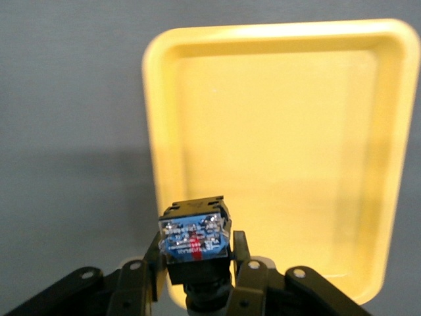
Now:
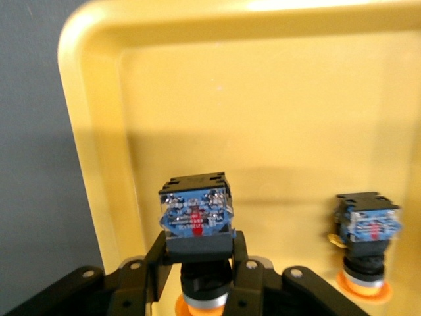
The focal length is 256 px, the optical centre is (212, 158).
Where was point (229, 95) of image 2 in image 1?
[252, 88]
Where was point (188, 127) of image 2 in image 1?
[223, 110]
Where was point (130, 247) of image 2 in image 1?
[180, 196]
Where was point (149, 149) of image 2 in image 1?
[195, 125]
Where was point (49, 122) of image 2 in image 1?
[124, 106]
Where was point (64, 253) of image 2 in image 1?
[125, 206]
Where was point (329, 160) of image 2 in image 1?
[317, 133]
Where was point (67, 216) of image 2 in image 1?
[130, 176]
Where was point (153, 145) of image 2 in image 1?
[198, 122]
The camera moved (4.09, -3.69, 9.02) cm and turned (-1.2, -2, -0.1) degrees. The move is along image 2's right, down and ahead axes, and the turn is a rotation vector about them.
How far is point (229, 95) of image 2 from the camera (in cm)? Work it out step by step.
Same point in image 1: (252, 88)
Lens distortion: small
Without the rotation = (252, 88) rotated by (1.2, 2, 0.1) degrees = (262, 82)
Disparity in x = 262 - 229 = 33 px
Pixels from centre = 262 - 212 = 50 px
Depth = (focal length * move right - pixels from centre * move ahead) / disparity = (256 * 4.09 - 50 * 9.02) / 33 = (1047.04 - 451) / 33 = 596.04 / 33 = 18.1 cm
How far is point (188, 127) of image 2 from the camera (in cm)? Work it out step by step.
Same point in image 1: (223, 110)
Lens distortion: small
Without the rotation = (223, 110) rotated by (1.2, 2, 0.1) degrees = (232, 104)
Disparity in x = 232 - 188 = 44 px
Pixels from centre = 232 - 212 = 20 px
Depth = (focal length * move right - pixels from centre * move ahead) / disparity = (256 * 4.09 - 20 * 9.02) / 44 = (1047.04 - 180.4) / 44 = 866.64 / 44 = 19.7 cm
